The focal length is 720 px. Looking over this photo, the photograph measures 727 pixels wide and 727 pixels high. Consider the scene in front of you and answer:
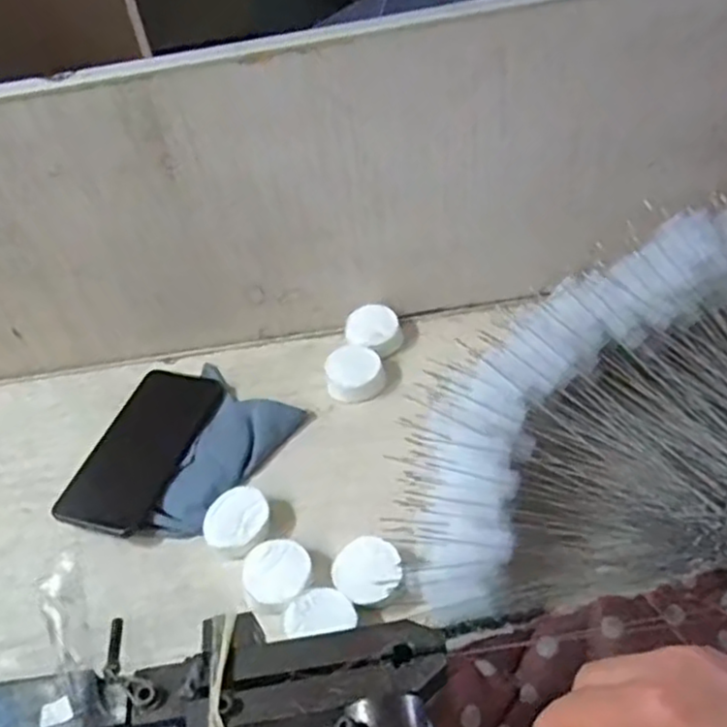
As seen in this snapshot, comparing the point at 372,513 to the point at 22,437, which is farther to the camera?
the point at 22,437

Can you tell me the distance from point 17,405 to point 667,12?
62.4 cm

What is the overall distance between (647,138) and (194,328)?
1.379 feet

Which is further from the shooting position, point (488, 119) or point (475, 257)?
point (475, 257)

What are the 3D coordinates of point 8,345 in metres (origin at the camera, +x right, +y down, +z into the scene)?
(-0.324, -0.016, 0.654)

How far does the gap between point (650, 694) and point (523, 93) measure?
0.426m

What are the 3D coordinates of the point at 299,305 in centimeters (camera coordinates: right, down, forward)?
(-6.0, -5.3, 66.6)

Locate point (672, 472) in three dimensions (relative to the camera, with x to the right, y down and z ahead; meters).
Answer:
(0.221, 0.078, 0.518)

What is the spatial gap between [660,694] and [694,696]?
1.3cm

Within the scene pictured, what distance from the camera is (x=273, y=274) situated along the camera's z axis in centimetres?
63.4

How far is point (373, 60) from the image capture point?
20.02 inches

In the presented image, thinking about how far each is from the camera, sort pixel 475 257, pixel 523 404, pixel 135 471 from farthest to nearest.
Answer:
pixel 475 257 → pixel 135 471 → pixel 523 404

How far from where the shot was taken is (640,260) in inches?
22.37

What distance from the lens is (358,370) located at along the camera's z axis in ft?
2.034

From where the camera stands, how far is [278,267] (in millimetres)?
629

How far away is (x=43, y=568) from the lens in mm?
549

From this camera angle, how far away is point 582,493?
0.511 m

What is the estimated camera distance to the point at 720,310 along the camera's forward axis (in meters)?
0.570

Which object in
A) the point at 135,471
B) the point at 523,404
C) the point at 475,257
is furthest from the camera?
the point at 475,257

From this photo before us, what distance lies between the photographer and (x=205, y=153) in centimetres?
54.6

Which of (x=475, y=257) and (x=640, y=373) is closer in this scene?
(x=640, y=373)

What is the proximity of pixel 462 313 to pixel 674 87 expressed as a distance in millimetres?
251
